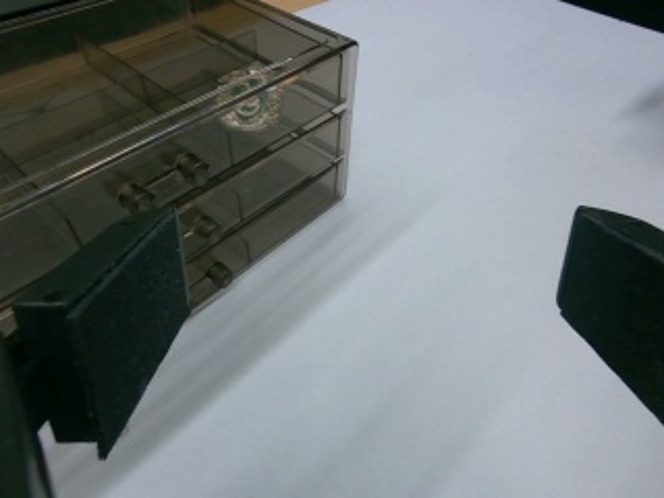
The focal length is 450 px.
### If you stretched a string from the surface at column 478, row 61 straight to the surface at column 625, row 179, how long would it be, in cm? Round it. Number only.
19

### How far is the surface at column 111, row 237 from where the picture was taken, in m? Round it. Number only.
0.08

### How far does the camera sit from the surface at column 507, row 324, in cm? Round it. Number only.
24

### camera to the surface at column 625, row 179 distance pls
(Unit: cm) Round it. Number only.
33

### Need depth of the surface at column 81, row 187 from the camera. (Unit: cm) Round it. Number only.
16

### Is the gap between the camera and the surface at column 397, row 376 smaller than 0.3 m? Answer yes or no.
Yes.

